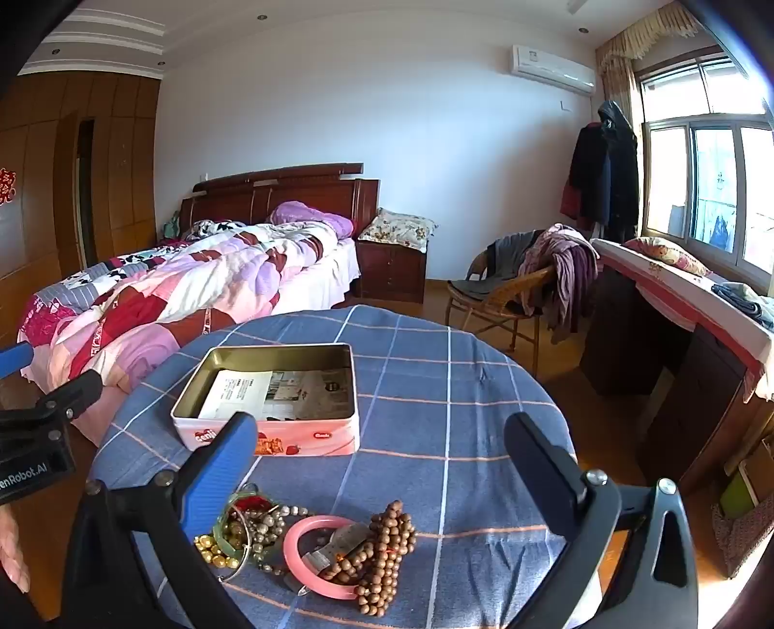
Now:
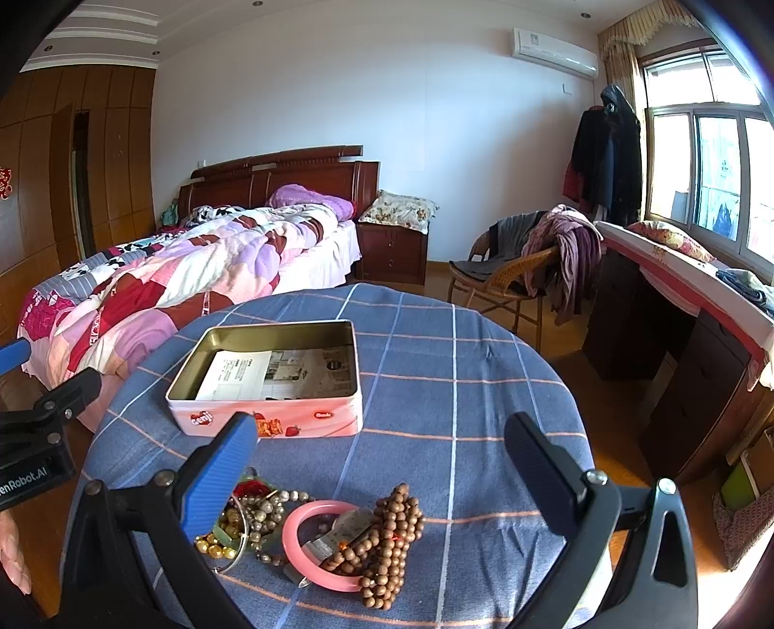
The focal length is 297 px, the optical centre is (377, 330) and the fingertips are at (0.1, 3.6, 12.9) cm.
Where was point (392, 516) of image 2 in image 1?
[386, 531]
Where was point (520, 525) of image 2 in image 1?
[508, 540]
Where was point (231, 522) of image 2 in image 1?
[235, 534]
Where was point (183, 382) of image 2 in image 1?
[186, 401]
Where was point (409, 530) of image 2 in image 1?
[402, 544]
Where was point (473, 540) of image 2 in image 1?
[462, 553]
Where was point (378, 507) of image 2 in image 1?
[373, 522]
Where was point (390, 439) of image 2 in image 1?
[385, 458]
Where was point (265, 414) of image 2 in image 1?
[267, 433]
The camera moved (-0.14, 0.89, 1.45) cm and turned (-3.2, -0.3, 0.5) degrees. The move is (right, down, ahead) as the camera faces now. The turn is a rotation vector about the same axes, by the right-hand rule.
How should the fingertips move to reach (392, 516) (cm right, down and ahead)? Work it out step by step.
Same point in image 1: (386, 531)
Lens distortion: too large to triangulate
Depth: about 16.2 cm
Right of the camera: about 0.9 cm
Down from the camera: about 11.9 cm
Offset = (right, down, depth) - fingertips = (0.9, 11.9, 16.2) - (0.1, 3.6, 12.9) = (0.8, 8.3, 3.3) cm
If I closed now, would that point be between the fingertips? no
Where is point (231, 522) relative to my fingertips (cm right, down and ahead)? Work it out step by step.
Same point in image 1: (235, 534)
Lens distortion: too large to triangulate
Depth: about 16.1 cm
Right of the camera: about -10.5 cm
Down from the camera: about 13.8 cm
Offset = (right, down, depth) - fingertips = (-10.5, 13.8, 16.1) - (0.1, 3.6, 12.9) = (-10.6, 10.2, 3.2) cm
If I closed now, would that point be between the fingertips? no
